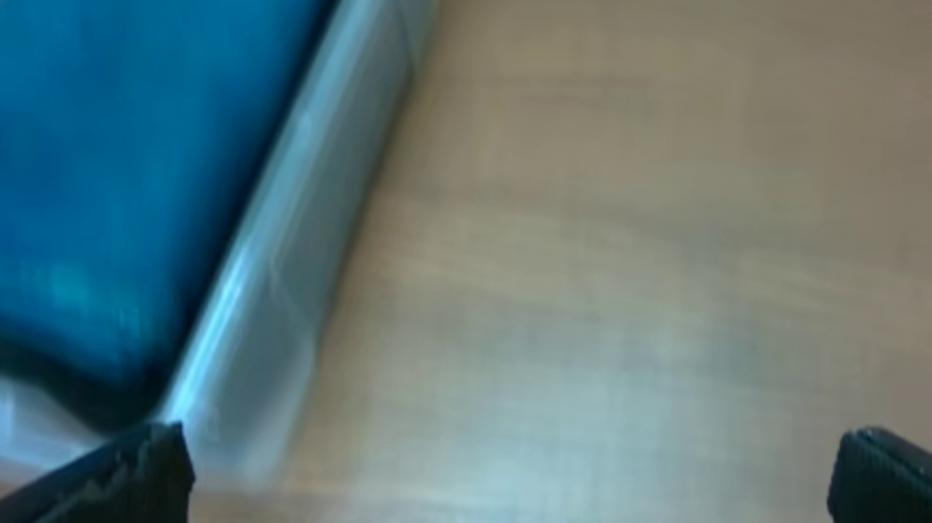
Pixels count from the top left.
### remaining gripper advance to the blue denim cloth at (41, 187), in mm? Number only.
209

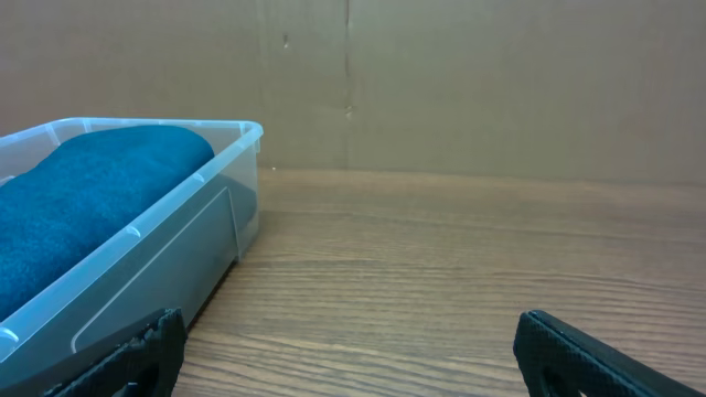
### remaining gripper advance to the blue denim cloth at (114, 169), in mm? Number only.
216

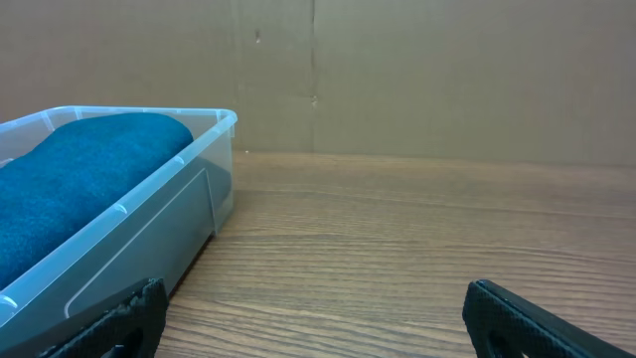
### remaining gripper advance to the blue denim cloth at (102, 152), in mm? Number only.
216

